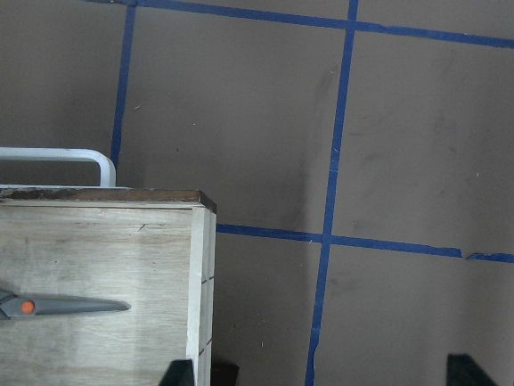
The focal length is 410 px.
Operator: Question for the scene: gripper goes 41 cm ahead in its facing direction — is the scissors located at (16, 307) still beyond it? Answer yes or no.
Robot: No.
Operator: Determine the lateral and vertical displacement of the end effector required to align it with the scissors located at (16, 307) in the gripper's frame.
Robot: Left: 236 mm, down: 36 mm.
